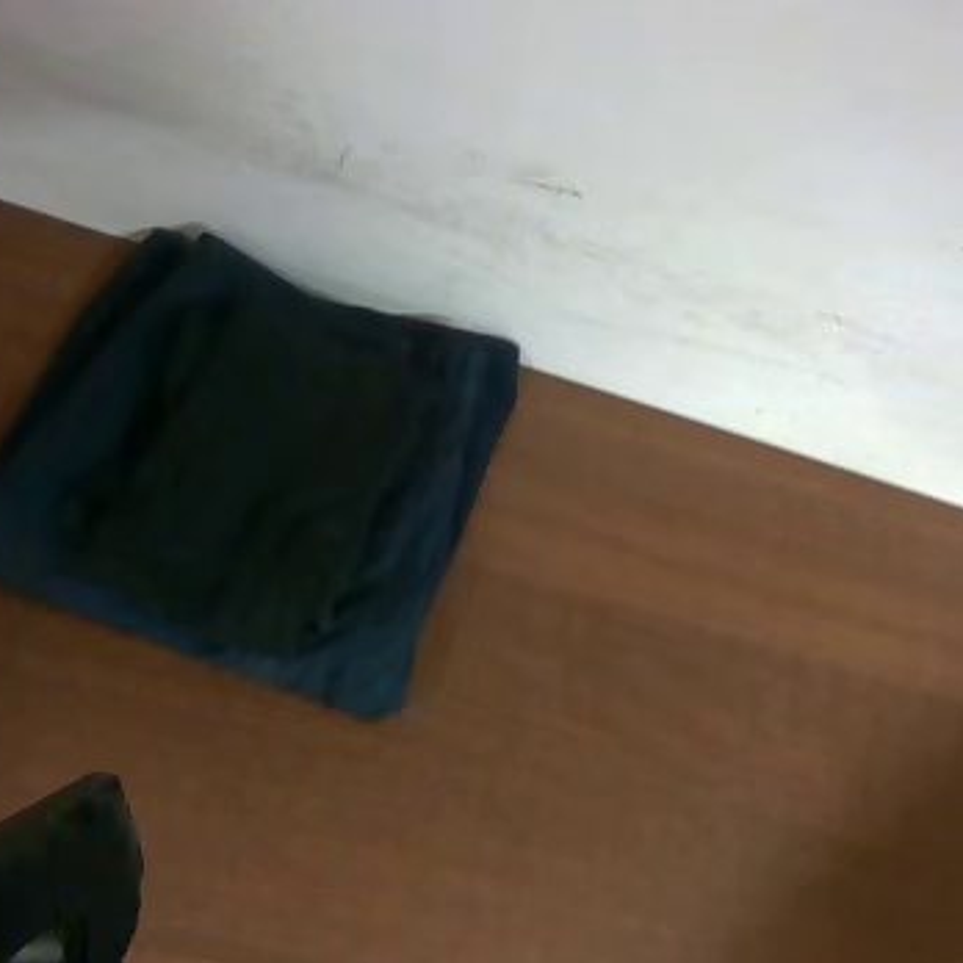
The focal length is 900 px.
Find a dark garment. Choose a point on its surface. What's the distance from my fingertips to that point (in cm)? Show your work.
Where the fingertips would meet: at (573, 818), depth: about 9.5 cm
Dark garment: at (225, 493), depth: about 49.0 cm
Ahead = object depth - fingertip depth = 49.0 - 9.5 = 39.5 cm
Right of the fingertips: about -19.4 cm
Down from the fingertips: about -3.7 cm
Distance = sqrt(ahead^2 + right^2 + down^2) = sqrt(39.5^2 + (-19.4)^2 + (-3.7)^2) = 44.2 cm
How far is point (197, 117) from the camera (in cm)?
48.4
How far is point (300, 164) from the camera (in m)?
0.499
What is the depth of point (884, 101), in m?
0.391
